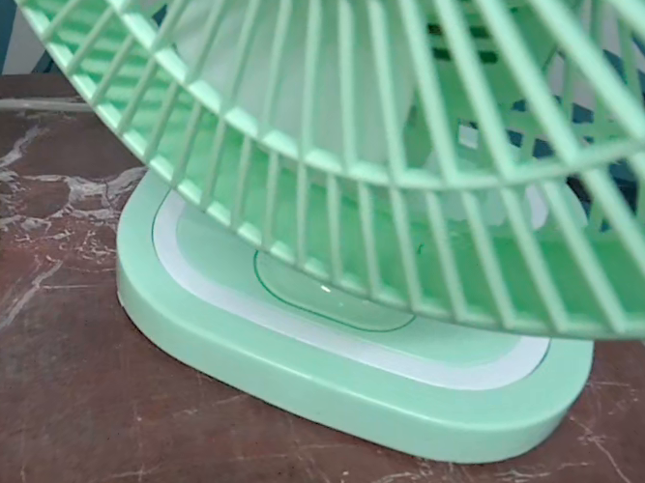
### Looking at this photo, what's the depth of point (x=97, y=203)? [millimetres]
303

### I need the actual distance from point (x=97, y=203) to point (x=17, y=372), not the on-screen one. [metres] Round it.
0.10

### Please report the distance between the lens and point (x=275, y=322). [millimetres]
240

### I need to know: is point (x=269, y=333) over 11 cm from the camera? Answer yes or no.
Yes.

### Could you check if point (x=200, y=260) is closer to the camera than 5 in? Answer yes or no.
No.

